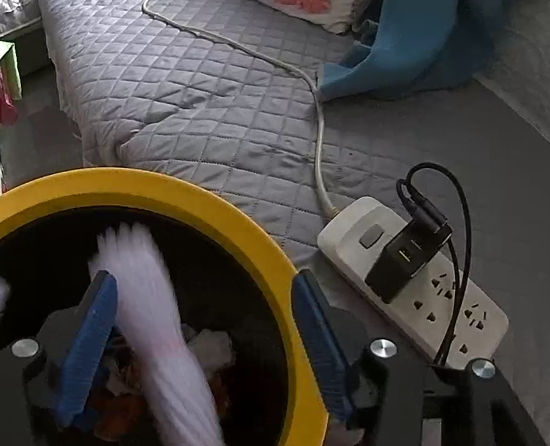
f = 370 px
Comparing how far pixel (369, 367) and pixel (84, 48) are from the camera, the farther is pixel (84, 48).
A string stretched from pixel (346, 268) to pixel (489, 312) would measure 14 centimeters.
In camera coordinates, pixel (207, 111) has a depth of 44 centimeters.
